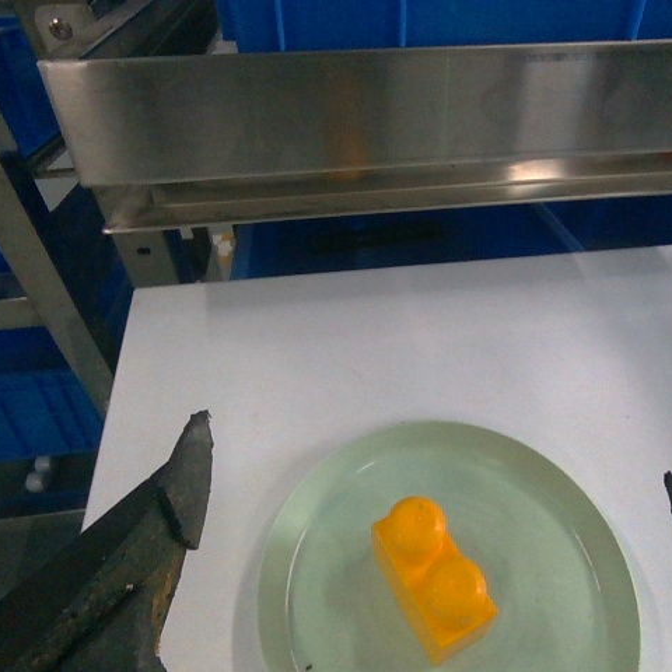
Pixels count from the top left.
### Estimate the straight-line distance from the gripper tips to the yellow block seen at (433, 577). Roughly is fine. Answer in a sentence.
The distance separating the yellow block seen at (433, 577) from the fingertips is 15cm.

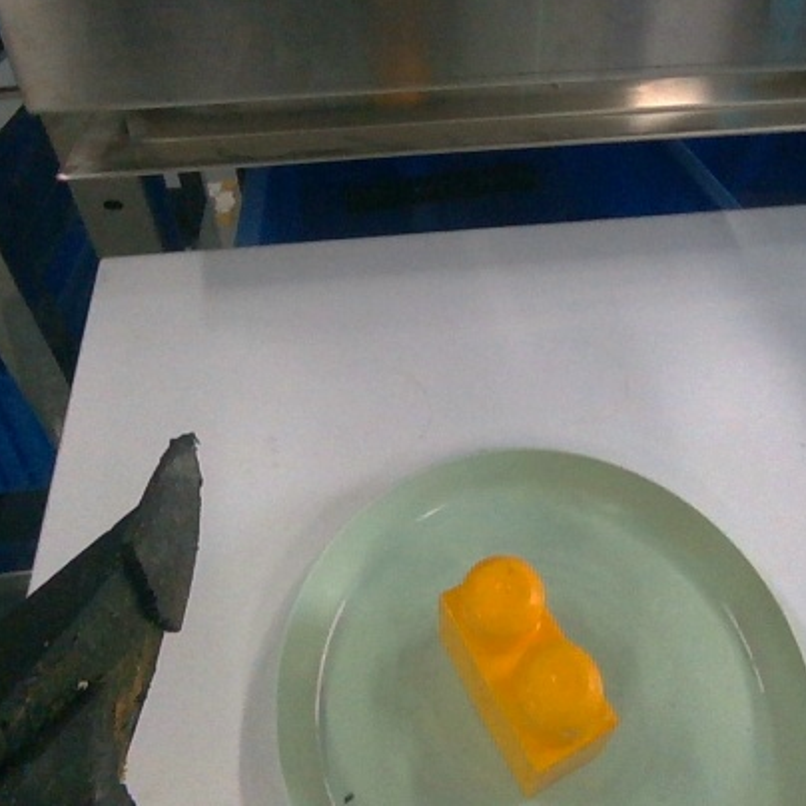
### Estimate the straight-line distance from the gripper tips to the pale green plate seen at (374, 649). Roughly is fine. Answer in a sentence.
The distance separating the pale green plate seen at (374, 649) from the fingertips is 21cm.

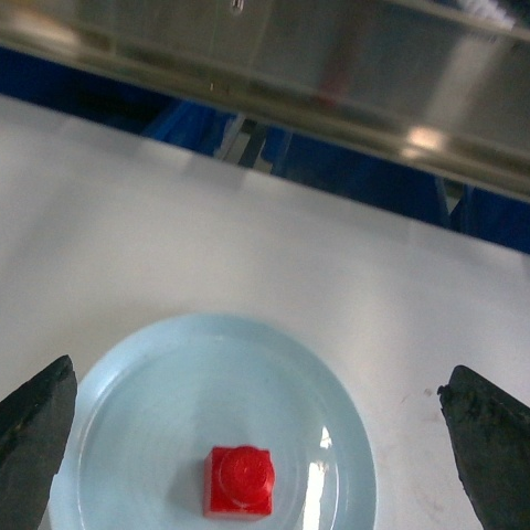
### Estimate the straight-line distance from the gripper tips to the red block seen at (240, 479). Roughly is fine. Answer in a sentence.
The distance separating the red block seen at (240, 479) from the fingertips is 12cm.

